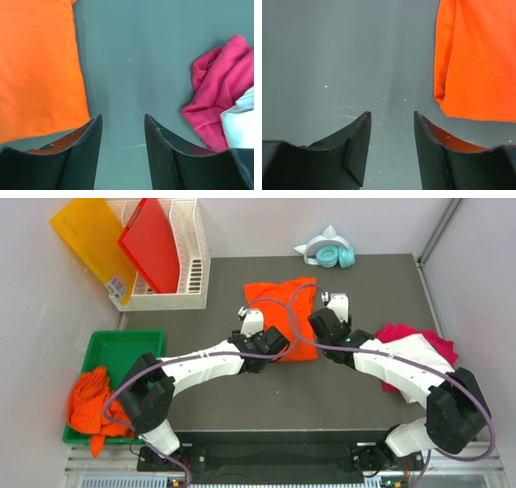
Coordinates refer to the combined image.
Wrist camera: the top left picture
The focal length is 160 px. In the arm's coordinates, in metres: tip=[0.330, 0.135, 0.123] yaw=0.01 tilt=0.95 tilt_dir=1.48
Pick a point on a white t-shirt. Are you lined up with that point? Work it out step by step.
White t-shirt: pixel (240, 123)
Going straight down, the gripper lands at: (114, 113)
Offset right in the image ≈ 0.154 m
Offset up in the image ≈ -0.011 m
Image right, in the arm's axes = (cos(yaw), sin(yaw)) = (cos(0.01), sin(0.01)) = (1.000, 0.010)
Image up, in the arm's axes = (-sin(yaw), cos(yaw)) = (-0.010, 1.000)
Move = offset right × image right + offset up × image up = 0.154 × (1.000, 0.010) + (-0.011) × (-0.010, 1.000) = (0.154, -0.009) m
Target = tip + move = (0.330, 0.135) + (0.154, -0.009) = (0.484, 0.126) m
Distance to move = √(0.154² + (-0.009)²) = 0.154 m
Lined up (within 0.02 m)? 0.154 ≥ 0.02, so no
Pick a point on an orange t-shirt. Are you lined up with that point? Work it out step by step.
Orange t-shirt: pixel (36, 67)
Going straight down, the gripper lands at: (114, 113)
Offset right in the image ≈ -0.115 m
Offset up in the image ≈ 0.066 m
Image right, in the arm's axes = (cos(yaw), sin(yaw)) = (cos(0.01), sin(0.01)) = (1.000, 0.010)
Image up, in the arm's axes = (-sin(yaw), cos(yaw)) = (-0.010, 1.000)
Move = offset right × image right + offset up × image up = -0.115 × (1.000, 0.010) + 0.066 × (-0.010, 1.000) = (-0.116, 0.065) m
Target = tip + move = (0.330, 0.135) + (-0.116, 0.065) = (0.214, 0.200) m
Distance to move = √((-0.116)² + 0.065²) = 0.133 m
Lined up (within 0.02 m)? 0.133 ≥ 0.02, so no
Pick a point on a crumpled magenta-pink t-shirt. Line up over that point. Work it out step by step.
Crumpled magenta-pink t-shirt: pixel (214, 95)
Going straight down, the gripper lands at: (114, 113)
Offset right in the image ≈ 0.157 m
Offset up in the image ≈ 0.028 m
Image right, in the arm's axes = (cos(yaw), sin(yaw)) = (cos(0.01), sin(0.01)) = (1.000, 0.010)
Image up, in the arm's axes = (-sin(yaw), cos(yaw)) = (-0.010, 1.000)
Move = offset right × image right + offset up × image up = 0.157 × (1.000, 0.010) + 0.028 × (-0.010, 1.000) = (0.157, 0.030) m
Target = tip + move = (0.330, 0.135) + (0.157, 0.030) = (0.487, 0.165) m
Distance to move = √(0.157² + 0.030²) = 0.160 m
Lined up before moving (within 0.02 m)? 0.160 ≥ 0.02, so no
